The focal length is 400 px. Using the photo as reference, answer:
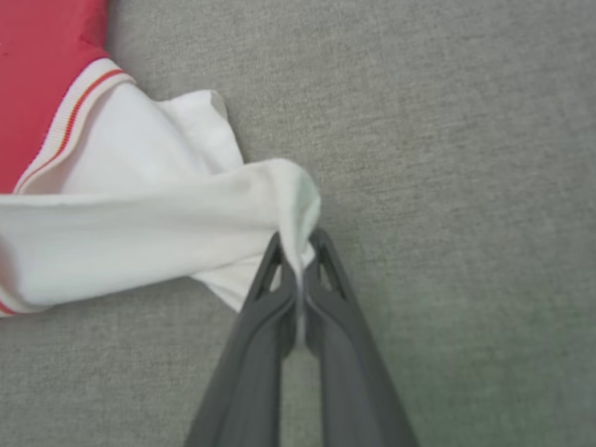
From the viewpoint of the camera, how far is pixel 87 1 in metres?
0.188

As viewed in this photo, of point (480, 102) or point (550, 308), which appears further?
point (480, 102)

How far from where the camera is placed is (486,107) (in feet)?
0.443

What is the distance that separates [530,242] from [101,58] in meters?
0.176

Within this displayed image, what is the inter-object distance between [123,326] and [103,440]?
1.44 inches

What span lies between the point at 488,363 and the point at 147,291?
112 millimetres

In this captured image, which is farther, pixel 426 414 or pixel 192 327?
pixel 192 327

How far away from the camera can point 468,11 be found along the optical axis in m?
0.151

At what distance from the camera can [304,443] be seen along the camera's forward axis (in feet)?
0.368

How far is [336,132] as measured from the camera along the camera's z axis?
14.4cm

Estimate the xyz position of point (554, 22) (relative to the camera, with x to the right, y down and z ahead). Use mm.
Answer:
(96, -75, 142)

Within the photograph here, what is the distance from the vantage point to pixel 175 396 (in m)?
0.125

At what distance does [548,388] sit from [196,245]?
0.110 metres

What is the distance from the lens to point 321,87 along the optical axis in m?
0.152

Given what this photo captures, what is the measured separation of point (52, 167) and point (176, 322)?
7.7 cm

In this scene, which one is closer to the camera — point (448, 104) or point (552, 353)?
point (552, 353)

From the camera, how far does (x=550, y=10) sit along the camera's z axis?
0.144m

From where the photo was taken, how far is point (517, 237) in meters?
0.120

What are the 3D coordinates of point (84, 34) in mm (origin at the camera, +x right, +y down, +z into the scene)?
(-97, -86, 174)

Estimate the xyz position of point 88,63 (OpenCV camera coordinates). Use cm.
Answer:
(-8.8, -6.7, 16.2)

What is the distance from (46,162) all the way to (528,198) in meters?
0.172
